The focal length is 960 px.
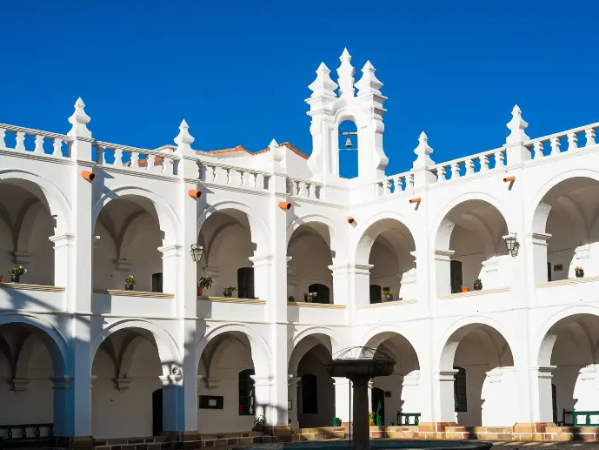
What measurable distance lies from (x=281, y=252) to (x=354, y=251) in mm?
2849

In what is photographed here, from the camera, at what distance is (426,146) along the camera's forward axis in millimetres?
28700

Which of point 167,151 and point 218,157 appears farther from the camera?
point 218,157

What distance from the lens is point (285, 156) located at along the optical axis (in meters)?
35.6

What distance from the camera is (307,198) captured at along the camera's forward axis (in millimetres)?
30034

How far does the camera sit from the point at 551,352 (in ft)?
86.7

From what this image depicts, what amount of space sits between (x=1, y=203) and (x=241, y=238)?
811 cm

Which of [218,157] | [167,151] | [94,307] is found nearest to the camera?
[94,307]

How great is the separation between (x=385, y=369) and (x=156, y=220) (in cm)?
1573

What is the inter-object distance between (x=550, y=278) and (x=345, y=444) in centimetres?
1399

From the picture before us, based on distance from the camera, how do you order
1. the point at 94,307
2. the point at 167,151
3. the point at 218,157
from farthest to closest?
the point at 218,157
the point at 167,151
the point at 94,307

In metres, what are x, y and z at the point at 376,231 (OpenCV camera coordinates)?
(2.45, 0.22, 30.59)

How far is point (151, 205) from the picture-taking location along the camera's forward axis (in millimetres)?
26452

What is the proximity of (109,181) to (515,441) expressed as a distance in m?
12.7

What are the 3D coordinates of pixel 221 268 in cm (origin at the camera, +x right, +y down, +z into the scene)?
(-254, 141, 3093)

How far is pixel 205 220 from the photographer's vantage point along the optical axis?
29.1 meters

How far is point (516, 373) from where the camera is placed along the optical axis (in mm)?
25606

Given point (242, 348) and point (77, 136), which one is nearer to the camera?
point (77, 136)

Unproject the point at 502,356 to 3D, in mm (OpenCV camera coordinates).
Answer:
(6252, 4053, 29501)

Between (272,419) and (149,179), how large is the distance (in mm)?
7783

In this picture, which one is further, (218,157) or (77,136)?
(218,157)

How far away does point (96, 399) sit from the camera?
28.3m

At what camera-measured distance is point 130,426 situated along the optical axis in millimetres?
28978
